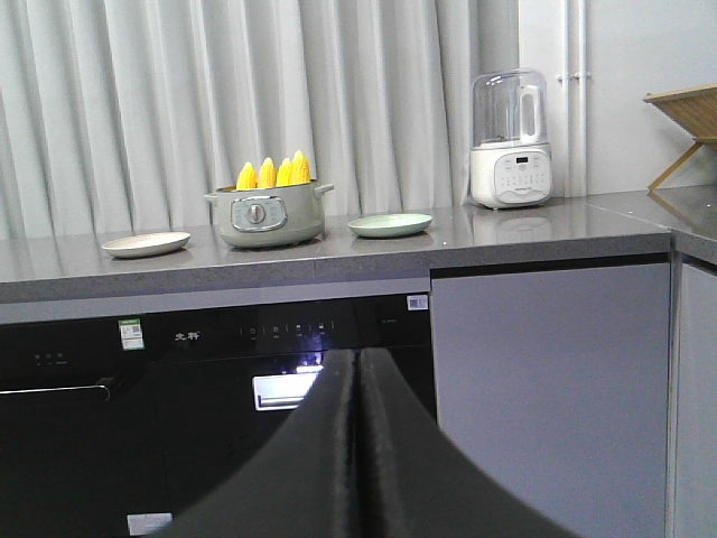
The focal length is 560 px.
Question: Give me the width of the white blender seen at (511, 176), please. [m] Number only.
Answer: 0.2

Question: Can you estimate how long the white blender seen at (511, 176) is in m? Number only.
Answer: 0.4

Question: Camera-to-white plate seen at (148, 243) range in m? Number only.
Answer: 1.4

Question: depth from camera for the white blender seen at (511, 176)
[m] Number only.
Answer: 1.4

